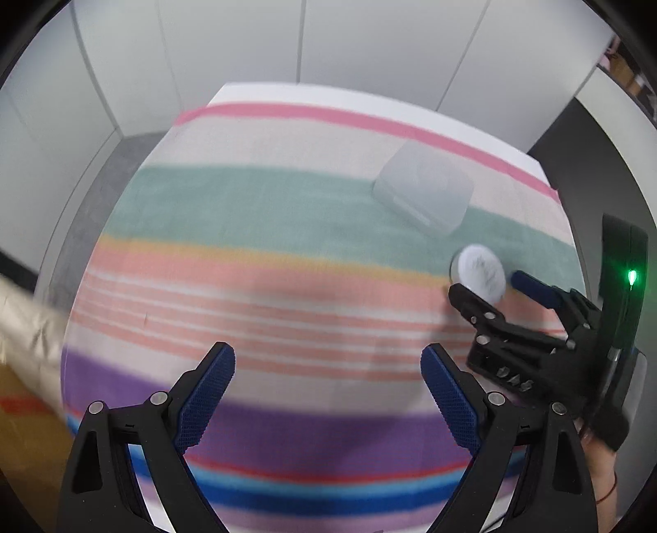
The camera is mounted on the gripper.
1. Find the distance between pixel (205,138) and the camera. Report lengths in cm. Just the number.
21.8
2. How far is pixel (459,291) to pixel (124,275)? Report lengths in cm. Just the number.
26.6
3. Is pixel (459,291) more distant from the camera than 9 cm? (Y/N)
Y
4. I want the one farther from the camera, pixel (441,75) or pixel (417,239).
pixel (441,75)
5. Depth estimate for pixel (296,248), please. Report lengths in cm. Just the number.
18.6
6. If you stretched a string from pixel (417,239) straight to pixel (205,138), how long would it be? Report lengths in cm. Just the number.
23.7
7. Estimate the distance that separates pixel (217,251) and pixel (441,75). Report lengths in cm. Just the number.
81.1
